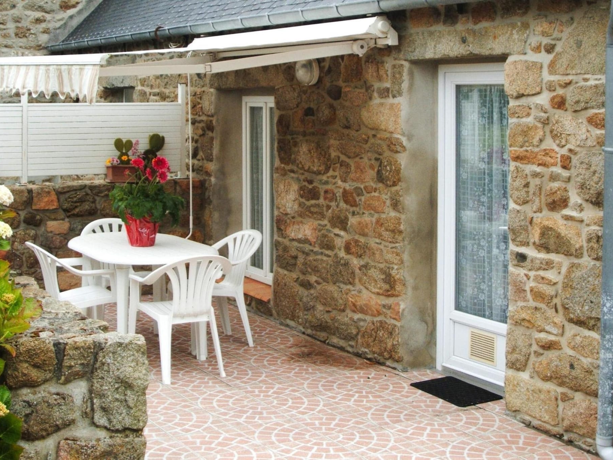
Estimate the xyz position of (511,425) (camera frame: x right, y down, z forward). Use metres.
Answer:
(1.30, 1.24, 5.80)

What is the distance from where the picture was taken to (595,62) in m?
5.11

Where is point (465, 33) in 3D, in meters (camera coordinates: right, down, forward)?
(1.05, -1.30, 6.06)

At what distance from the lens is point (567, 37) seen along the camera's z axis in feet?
17.4

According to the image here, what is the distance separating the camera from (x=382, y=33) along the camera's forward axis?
6485 mm

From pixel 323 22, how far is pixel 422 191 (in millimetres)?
1556

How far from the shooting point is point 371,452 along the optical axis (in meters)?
5.35

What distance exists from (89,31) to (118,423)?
8426 millimetres

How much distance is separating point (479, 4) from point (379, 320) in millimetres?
2526

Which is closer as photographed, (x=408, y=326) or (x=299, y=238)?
(x=408, y=326)

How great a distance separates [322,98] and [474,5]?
197 centimetres

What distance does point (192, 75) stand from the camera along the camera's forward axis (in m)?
9.91

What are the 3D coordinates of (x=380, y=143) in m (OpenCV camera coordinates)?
(0.56, -0.65, 6.95)

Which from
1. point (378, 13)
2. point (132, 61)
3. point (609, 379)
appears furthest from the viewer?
point (132, 61)

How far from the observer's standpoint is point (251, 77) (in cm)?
868

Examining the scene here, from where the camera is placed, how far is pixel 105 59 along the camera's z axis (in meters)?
6.91

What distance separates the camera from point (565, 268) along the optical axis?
5399 millimetres

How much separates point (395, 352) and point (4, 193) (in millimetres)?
3268

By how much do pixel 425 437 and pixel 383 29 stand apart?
2824mm

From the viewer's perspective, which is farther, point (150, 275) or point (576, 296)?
point (150, 275)

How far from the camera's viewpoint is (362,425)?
19.1 feet

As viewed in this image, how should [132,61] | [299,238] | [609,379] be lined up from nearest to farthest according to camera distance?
[609,379] → [299,238] → [132,61]

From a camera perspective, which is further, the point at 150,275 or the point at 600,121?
the point at 150,275
